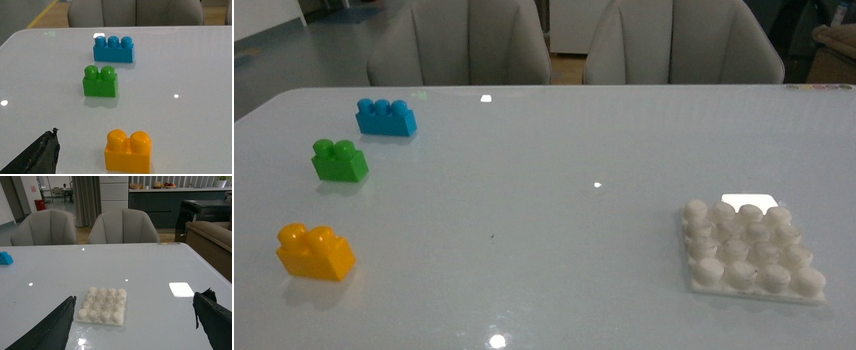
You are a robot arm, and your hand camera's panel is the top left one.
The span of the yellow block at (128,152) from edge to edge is 6.3 centimetres.
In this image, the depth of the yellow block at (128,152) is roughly 37.7 centimetres.
